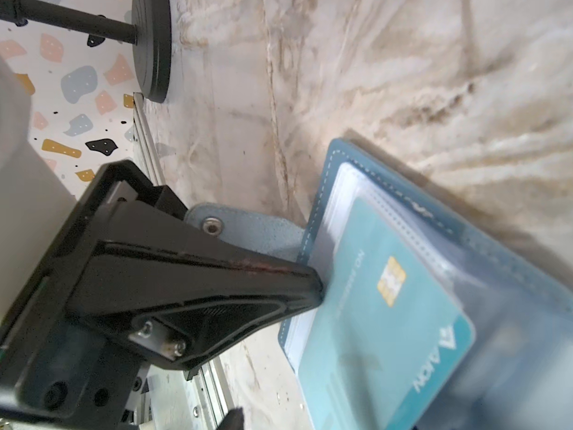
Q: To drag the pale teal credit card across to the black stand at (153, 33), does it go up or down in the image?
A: Up.
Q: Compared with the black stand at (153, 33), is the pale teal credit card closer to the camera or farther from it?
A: Closer.
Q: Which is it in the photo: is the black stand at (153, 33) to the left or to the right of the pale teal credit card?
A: Left.
